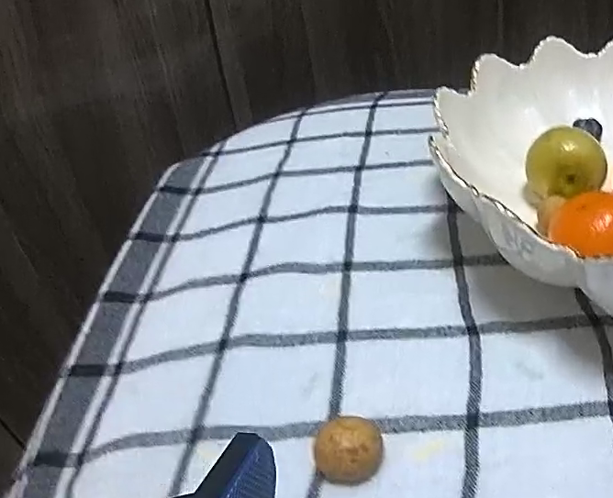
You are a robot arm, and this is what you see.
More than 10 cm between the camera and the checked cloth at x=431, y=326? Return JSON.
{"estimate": true}
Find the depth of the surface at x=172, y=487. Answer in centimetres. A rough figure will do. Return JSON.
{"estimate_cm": 22}
